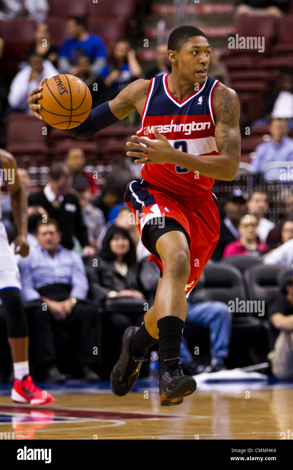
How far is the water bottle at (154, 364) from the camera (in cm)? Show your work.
Edges: (154, 351), (153, 378)
True size: about 32.4 cm
Size in the image = sqrt((154 - 153)^2 + (378 - 351)^2) = 27 px
Focal length: about 710 px
Distance from the camera = focal length * true size / size in the image = 710 * 32.4 / 27 = 852.0 cm
